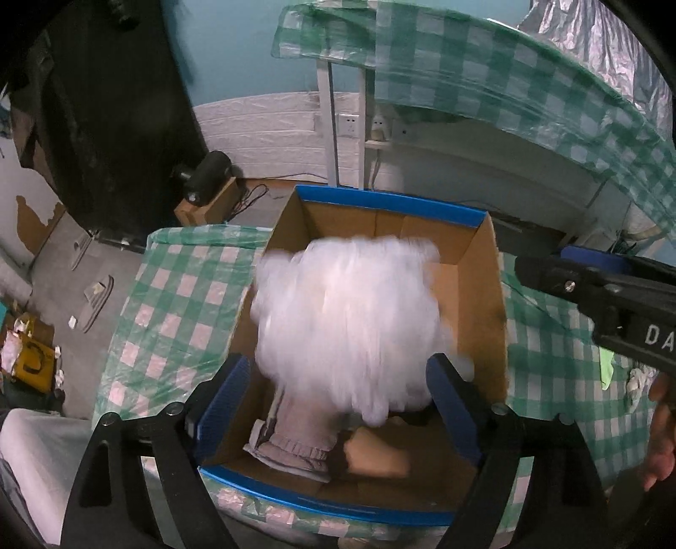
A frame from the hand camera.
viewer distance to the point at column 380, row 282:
15.8 centimetres
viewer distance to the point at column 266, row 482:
16.1 centimetres
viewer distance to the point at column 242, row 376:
9.9 centimetres
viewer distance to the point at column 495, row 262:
21.6 centimetres
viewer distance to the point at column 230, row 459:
18.4 centimetres
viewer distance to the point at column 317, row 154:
85.9 centimetres
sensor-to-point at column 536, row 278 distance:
10.0 centimetres
